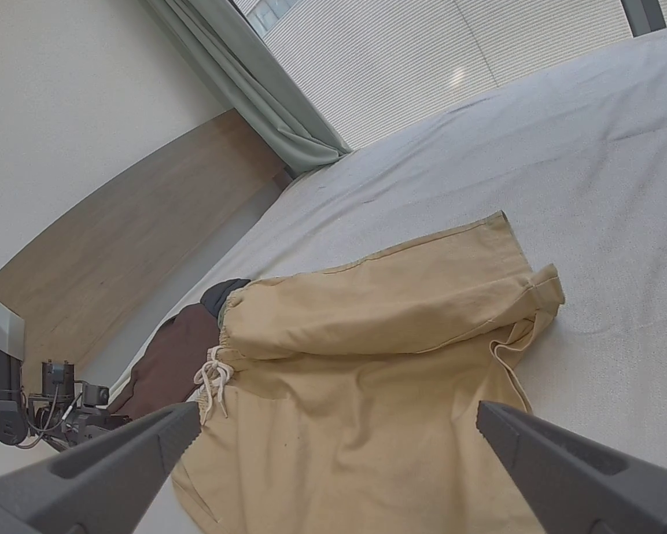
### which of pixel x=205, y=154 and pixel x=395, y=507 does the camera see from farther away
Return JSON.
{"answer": "pixel x=205, y=154"}

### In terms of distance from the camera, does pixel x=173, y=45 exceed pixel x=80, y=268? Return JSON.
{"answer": true}

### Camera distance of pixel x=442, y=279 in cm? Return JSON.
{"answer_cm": 31.4}

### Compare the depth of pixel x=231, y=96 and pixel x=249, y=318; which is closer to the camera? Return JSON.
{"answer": "pixel x=249, y=318"}

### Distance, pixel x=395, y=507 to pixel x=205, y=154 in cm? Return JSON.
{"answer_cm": 127.7}

